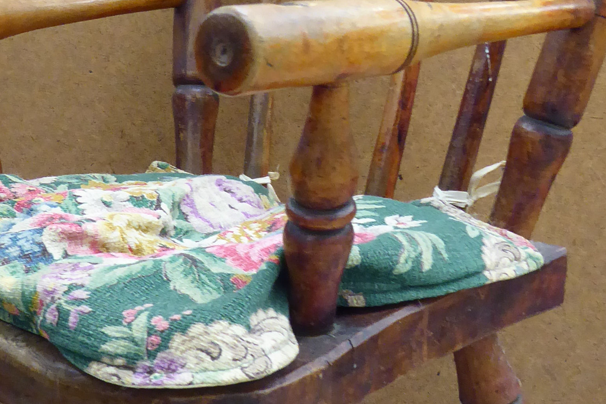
<question>For my lab report, what is the width of the chair armrest seen at x=356, y=40?
(1) 6.7 cm (2) 13.7 cm (3) 28.1 cm (4) 3.2 cm</question>
<answer>(4)</answer>
<question>distance from camera to the floral cushion?
(1) 169.6 cm (2) 38.8 cm (3) 81.1 cm (4) 354.6 cm</question>
<answer>(3)</answer>
